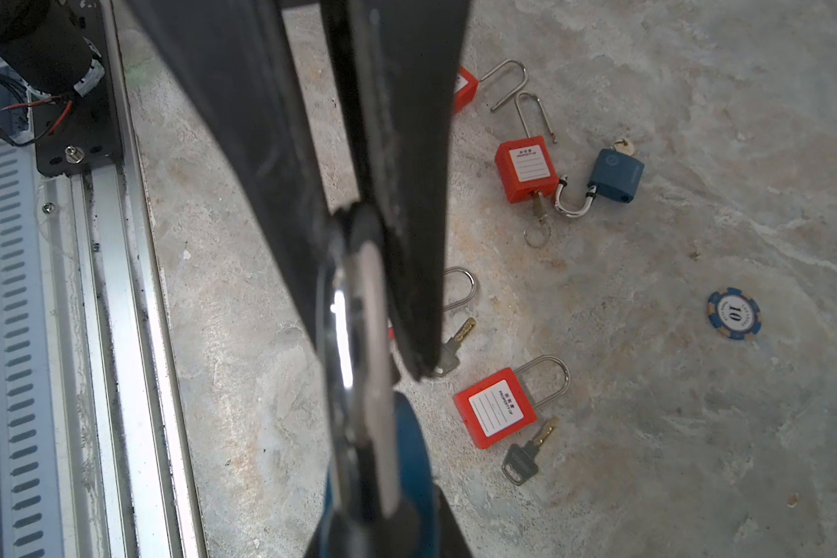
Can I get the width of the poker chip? 4.2 cm.
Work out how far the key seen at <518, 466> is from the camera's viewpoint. 27.9 cm.
